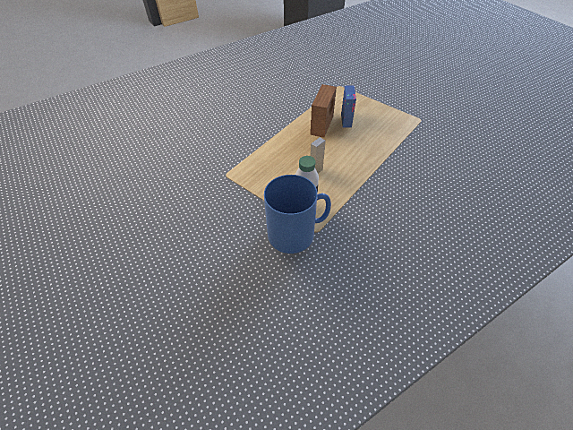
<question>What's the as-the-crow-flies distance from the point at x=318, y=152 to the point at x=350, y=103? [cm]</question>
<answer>18.9cm</answer>
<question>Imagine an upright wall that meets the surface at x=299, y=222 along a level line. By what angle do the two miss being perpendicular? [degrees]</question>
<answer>90 degrees</answer>
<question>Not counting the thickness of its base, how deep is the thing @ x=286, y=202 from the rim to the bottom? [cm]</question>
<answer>11.3cm</answer>
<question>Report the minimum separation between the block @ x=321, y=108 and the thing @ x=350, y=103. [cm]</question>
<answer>2.1cm</answer>
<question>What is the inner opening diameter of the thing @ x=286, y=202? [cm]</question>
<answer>8.9cm</answer>
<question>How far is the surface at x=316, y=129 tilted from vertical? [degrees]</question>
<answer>0 degrees</answer>
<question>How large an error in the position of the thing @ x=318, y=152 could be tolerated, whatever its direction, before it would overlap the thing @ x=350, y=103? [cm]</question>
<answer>15.8cm</answer>
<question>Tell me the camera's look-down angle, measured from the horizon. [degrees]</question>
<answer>51 degrees</answer>
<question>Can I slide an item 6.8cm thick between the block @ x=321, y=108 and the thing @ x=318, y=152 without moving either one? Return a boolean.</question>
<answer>true</answer>
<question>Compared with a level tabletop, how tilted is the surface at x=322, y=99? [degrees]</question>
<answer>0 degrees</answer>
